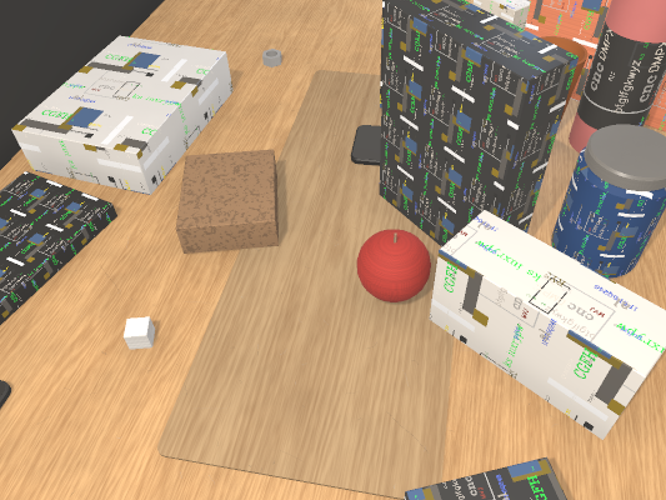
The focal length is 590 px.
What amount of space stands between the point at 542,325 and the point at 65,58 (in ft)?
2.32

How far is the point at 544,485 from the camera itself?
361 millimetres

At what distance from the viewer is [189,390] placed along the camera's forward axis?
0.50 metres

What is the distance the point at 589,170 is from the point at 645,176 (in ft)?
0.15

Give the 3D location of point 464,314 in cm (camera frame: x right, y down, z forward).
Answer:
(11.1, 5.5, 49.8)

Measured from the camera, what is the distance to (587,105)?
666 millimetres

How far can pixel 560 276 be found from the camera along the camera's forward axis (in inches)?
17.67

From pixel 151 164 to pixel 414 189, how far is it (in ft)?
0.97

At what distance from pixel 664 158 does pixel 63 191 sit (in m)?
0.60

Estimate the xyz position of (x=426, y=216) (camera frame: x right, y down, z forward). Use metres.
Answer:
(0.096, -0.034, 0.601)

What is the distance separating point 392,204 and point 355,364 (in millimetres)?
205

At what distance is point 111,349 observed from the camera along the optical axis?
538 millimetres

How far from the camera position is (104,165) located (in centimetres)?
66.7

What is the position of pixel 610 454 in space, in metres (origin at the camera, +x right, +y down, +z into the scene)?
(0.216, 0.159, 0.452)

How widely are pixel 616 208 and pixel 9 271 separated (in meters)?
0.56

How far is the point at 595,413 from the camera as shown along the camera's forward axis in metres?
0.45

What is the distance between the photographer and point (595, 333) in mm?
413

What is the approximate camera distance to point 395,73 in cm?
53.5
